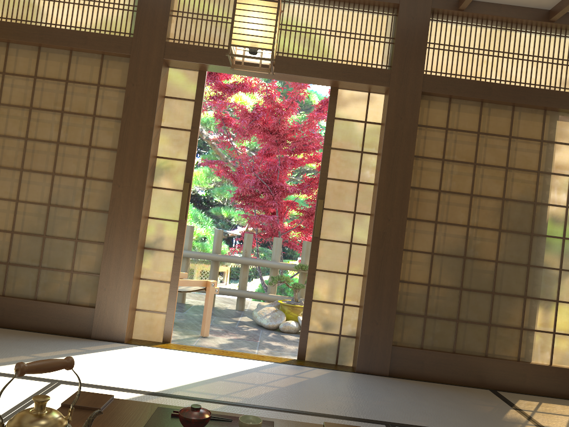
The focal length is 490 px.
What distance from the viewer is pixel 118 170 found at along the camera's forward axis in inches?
151

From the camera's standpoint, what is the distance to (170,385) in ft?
9.67

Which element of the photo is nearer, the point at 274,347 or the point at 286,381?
the point at 286,381

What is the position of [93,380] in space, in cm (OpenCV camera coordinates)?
(-111, 97, 287)

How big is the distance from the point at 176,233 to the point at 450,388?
242 cm

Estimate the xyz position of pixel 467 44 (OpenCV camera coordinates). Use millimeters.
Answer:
(1473, -1357, 3964)

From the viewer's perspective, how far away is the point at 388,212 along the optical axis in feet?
12.5

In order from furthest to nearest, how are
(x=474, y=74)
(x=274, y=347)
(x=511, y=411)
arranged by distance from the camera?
1. (x=274, y=347)
2. (x=474, y=74)
3. (x=511, y=411)

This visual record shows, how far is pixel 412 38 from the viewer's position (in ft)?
12.7

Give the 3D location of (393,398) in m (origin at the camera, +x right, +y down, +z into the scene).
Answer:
(0.71, 1.21, 3.22)

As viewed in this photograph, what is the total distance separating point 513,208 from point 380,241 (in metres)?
1.12

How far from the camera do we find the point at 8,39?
3.88m

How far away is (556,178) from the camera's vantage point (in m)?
3.93

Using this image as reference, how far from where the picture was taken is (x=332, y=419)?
2.72 metres

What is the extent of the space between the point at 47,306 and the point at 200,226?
6169 millimetres

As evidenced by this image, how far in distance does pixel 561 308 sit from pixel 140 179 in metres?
3.45

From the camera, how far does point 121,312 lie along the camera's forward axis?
378 cm

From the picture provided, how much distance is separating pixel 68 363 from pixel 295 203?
645 centimetres

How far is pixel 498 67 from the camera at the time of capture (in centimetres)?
396

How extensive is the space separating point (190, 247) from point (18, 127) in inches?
119

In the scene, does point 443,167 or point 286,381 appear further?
point 443,167

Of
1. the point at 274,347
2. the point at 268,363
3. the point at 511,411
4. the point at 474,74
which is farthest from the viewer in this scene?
the point at 274,347

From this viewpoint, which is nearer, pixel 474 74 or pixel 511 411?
pixel 511 411
